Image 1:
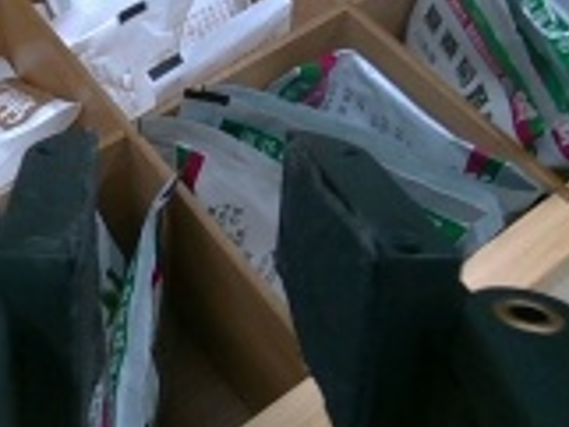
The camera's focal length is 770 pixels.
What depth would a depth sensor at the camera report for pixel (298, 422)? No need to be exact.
Close to 151mm.

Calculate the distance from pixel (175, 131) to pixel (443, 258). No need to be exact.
Somewhere around 112mm.

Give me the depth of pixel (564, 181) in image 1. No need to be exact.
The depth is 194mm.

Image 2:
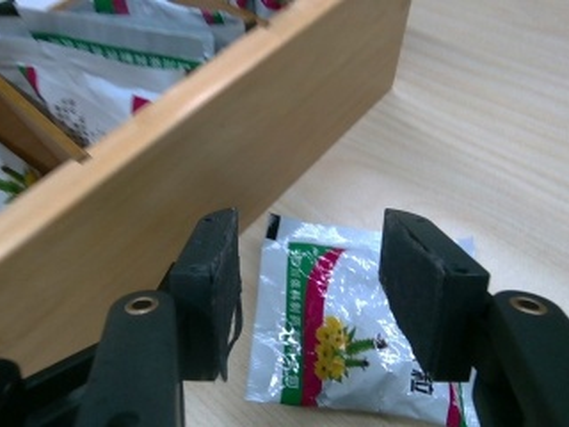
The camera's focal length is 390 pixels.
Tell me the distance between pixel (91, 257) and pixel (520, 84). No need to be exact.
Close to 221mm.

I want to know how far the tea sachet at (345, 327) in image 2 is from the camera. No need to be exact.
141mm or so.

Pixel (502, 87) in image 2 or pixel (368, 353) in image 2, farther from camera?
I think pixel (502, 87) in image 2.

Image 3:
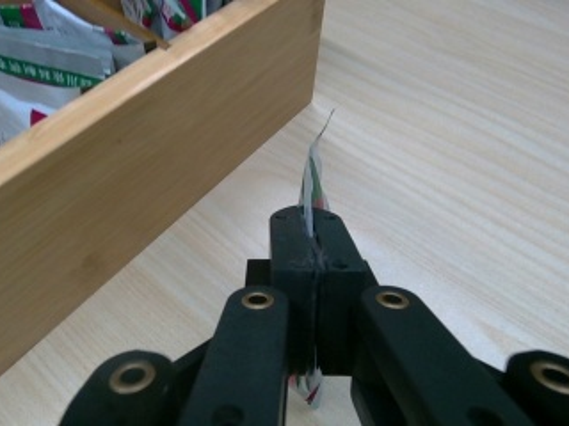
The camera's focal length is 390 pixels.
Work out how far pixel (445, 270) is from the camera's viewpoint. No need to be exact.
That's 171mm.

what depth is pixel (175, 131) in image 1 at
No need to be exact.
179mm or so.

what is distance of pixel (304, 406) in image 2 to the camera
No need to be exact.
Close to 130mm.

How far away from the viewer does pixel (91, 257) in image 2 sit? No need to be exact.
About 104mm.

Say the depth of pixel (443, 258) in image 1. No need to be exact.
I'd say 77mm.

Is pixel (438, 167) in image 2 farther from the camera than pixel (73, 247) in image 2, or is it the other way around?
It would be pixel (438, 167) in image 2.

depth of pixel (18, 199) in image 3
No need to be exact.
The depth is 103mm.

